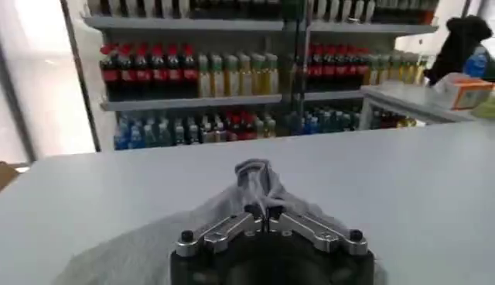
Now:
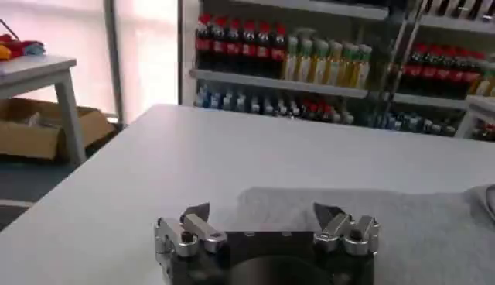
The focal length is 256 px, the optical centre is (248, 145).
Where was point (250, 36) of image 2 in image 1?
[159, 60]
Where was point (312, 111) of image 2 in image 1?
[236, 123]
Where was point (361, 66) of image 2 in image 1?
[271, 73]
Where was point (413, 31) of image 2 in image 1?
[306, 37]
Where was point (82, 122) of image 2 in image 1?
out of view
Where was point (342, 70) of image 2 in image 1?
[254, 80]
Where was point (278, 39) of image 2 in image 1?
[188, 59]
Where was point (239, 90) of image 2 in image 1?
[161, 114]
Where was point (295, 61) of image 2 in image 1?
[208, 78]
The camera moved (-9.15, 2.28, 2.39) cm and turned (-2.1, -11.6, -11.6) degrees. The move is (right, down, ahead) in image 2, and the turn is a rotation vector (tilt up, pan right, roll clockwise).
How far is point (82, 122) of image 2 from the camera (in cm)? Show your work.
Same point in image 1: out of view, so can't triangulate
Estimated depth ≈ 170.1 cm
